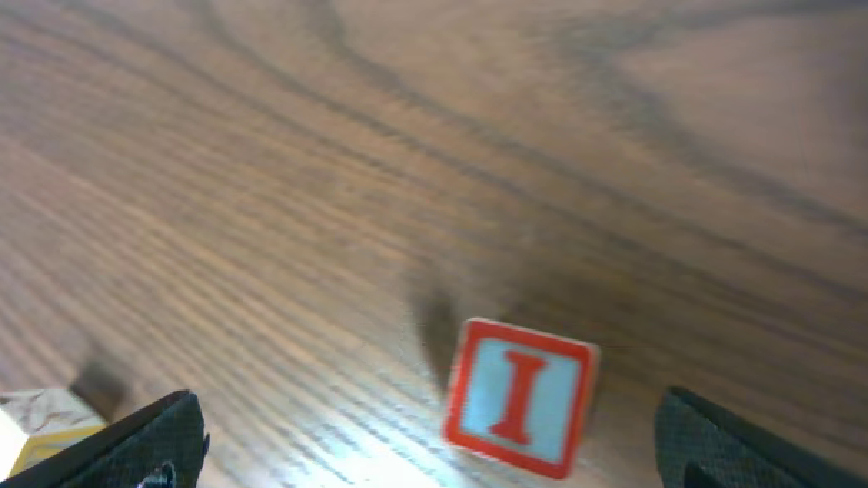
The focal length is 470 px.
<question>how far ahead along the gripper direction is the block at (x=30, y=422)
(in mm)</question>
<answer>49 mm</answer>
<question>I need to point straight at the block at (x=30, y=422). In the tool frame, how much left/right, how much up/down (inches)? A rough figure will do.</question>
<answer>5 in left; 2 in down</answer>
